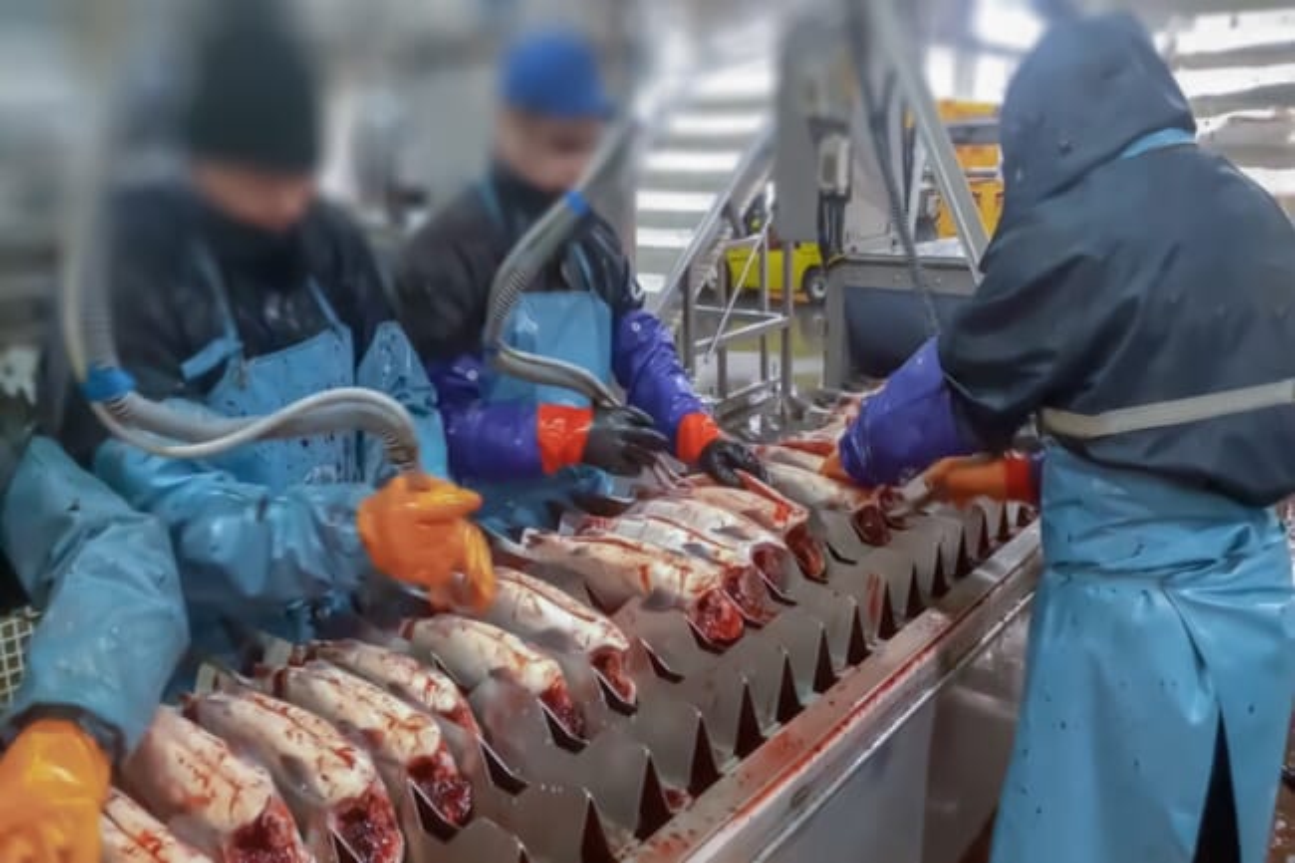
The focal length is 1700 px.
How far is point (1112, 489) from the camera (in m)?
2.98
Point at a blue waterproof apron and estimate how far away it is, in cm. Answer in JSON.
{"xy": [273, 455], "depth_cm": 288.7}
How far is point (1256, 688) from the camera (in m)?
3.00
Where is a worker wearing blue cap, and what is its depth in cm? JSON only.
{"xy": [548, 313], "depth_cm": 346.1}
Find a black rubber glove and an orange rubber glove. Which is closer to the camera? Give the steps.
Black rubber glove: pixel (622, 441), depth ≈ 315.7 cm
Orange rubber glove: pixel (429, 539), depth ≈ 257.7 cm
Compare the depths: 257.7 < 315.7
Closer to the camera: orange rubber glove
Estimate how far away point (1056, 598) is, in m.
3.07
